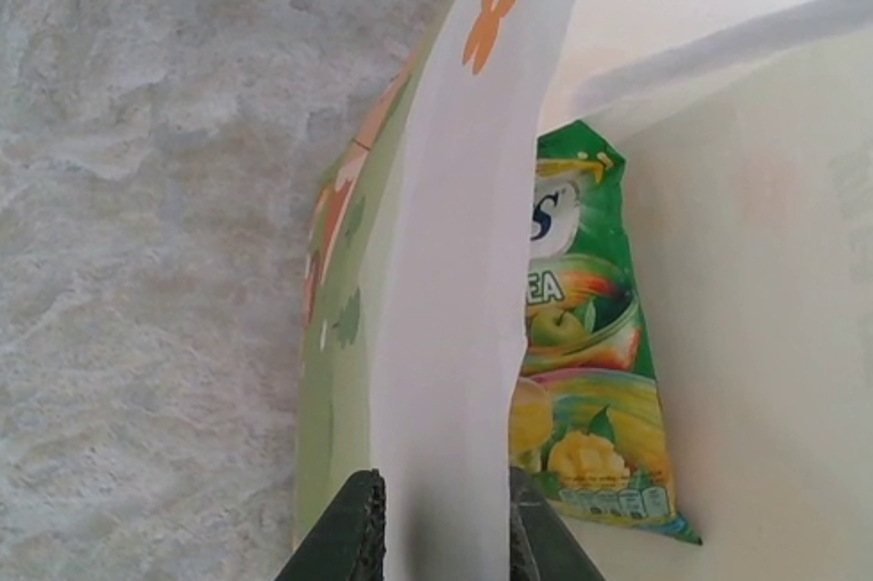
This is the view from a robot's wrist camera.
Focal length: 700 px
Q: Suppose a sheet of paper hides the photo's left half. Would most of the paper bag at (766, 11) be hidden?
(a) yes
(b) no
A: b
Q: Which half of a non-mirrored copy of this photo contains the green packet at (587, 435), left or right?
(a) left
(b) right
A: b
